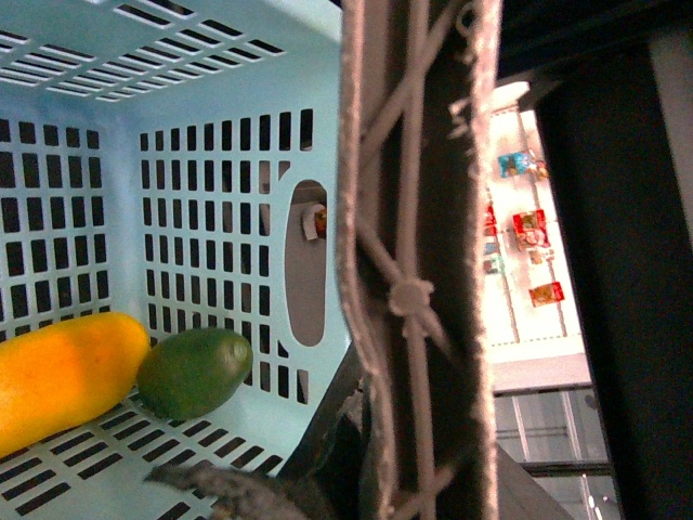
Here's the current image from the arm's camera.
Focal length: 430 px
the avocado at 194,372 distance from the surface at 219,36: 7.7 inches
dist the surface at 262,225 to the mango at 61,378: 6.2 inches
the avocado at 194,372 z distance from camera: 11.0 inches
